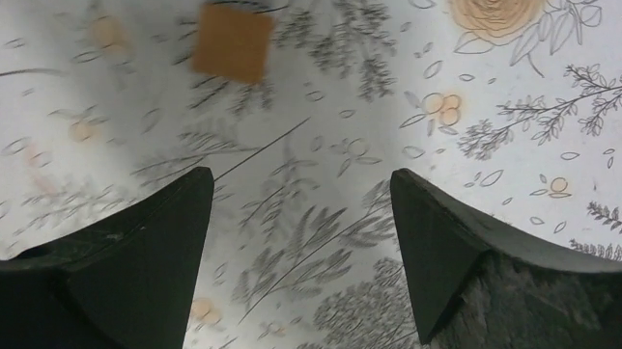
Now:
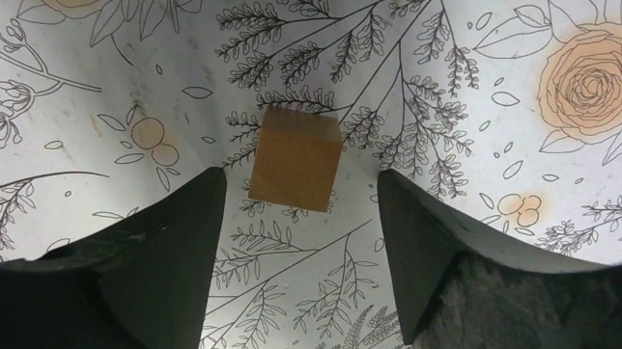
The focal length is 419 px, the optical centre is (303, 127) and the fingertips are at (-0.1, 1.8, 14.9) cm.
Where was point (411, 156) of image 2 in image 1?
[342, 55]
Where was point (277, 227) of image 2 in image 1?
[222, 125]
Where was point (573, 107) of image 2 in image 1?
[480, 10]
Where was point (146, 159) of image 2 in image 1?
[100, 58]
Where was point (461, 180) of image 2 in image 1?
[387, 79]
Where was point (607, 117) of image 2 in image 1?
[510, 20]
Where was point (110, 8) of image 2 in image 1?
out of view
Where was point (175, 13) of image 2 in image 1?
out of view
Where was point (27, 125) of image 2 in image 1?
out of view
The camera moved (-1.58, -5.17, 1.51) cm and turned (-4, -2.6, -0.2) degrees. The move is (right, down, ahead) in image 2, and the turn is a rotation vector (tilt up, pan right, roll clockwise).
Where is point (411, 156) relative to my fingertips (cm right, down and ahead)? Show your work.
Same point in image 1: (342, 55)
Lens distortion: small
Without the rotation = (342, 55) rotated by (4, 2.6, 0.2) degrees = (362, 24)
Shift in y = 24 - 156 = -132 px
Pixels from centre = 24 - 127 = -103 px
Depth = (focal length · move down - pixels from centre · move ahead) / shift = (419 · (-5.17) - (-103) · 1.51) / (-132) = (-2166.23 - (-155.53)) / (-132) = -2010.7 / (-132) = 15.2 cm
Right of the camera = (x - centre x) · depth / focal length = (411 - 303) · 15.2 / 419 = 3.9 cm
Down from the camera = (y - centre y) · depth / focal length = (156 - 127) · 15.2 / 419 = 1.1 cm
From the fingertips = (right, down, depth) - fingertips = (3.9, 1.1, 15.2) - (-0.1, 1.8, 14.9) = (4.0, -0.7, 0.3) cm
Between the fingers? maybe
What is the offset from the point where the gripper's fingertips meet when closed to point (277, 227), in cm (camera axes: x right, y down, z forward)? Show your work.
Same point in image 1: (222, 125)
Lens distortion: small
Without the rotation = (222, 125) rotated by (4, 2.6, 0.2) degrees = (241, 96)
Shift in y = 96 - 227 = -131 px
Pixels from centre = 96 - 127 = -31 px
Depth = (focal length · move down - pixels from centre · move ahead) / shift = (419 · (-5.17) - (-31) · 1.51) / (-131) = (-2166.23 - (-46.81)) / (-131) = -2119.42 / (-131) = 16.2 cm
Right of the camera = (x - centre x) · depth / focal length = (277 - 303) · 16.2 / 419 = -1.0 cm
Down from the camera = (y - centre y) · depth / focal length = (227 - 127) · 16.2 / 419 = 3.9 cm
From the fingertips = (right, down, depth) - fingertips = (-1.0, 3.9, 16.2) - (-0.1, 1.8, 14.9) = (-0.9, 2.1, 1.3) cm
Between the fingers? no
